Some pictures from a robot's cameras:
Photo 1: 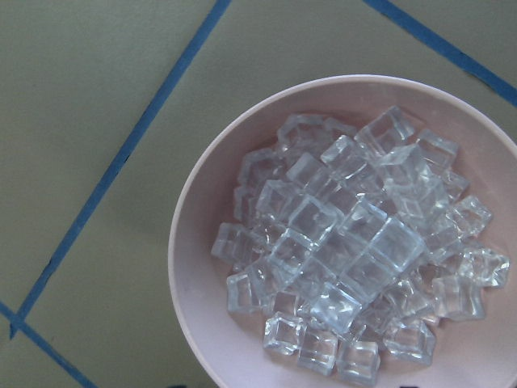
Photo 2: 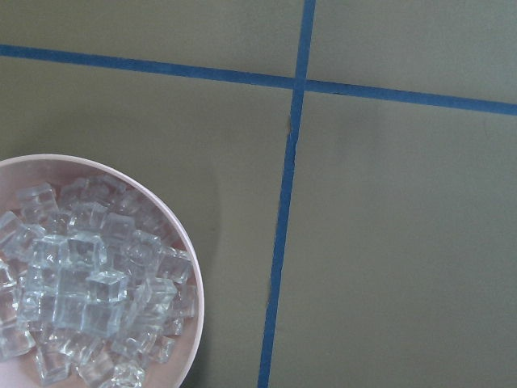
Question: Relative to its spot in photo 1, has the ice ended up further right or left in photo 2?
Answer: left

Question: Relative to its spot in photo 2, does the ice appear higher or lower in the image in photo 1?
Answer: lower

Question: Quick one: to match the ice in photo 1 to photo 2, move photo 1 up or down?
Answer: up

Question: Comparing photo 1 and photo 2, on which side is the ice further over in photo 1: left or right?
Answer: right

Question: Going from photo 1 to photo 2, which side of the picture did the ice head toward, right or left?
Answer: left

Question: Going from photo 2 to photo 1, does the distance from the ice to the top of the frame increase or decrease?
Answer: increase

